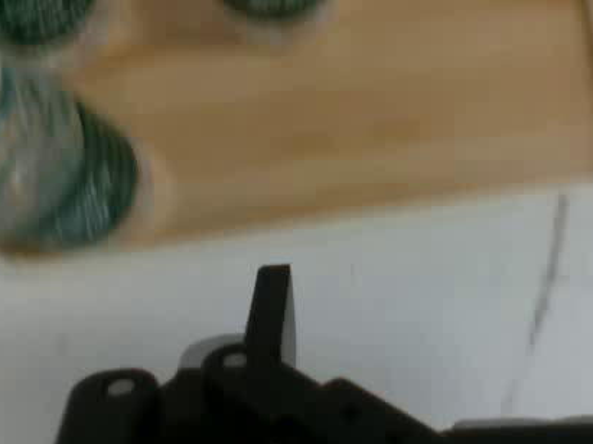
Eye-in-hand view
Prompt: How far away does point <321, 124> sit from the point where this was shot? Roughly is fine.
Response: 16 inches.

Prompt: How far away does point <207, 323> sit from the point where this was shot? Roughly is fine.
Response: 15 inches.

Prompt: How far away does point <452, 414> sit from the point where this was shot? Roughly is fine.
Response: 14 inches.

Prompt: How far away does point <212, 113> sit from the point where this was shot? Roughly is fine.
Response: 16 inches.

Prompt: How far away does point <401, 231> sit from the point where this was shot? Roughly is fine.
Response: 15 inches.

